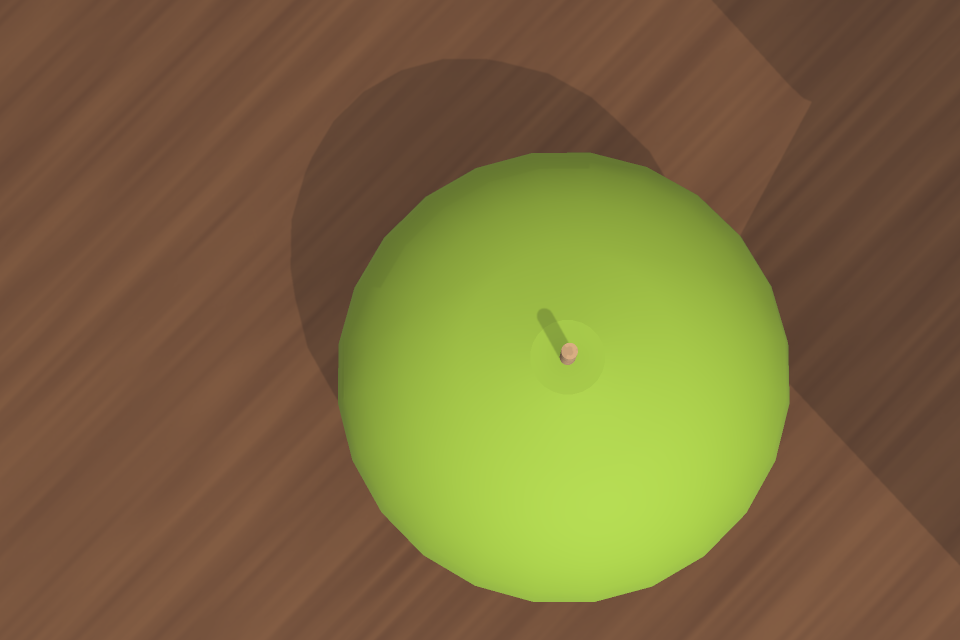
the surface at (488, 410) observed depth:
0.219 m
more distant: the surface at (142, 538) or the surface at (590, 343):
The surface at (142, 538)
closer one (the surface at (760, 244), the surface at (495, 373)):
The surface at (495, 373)
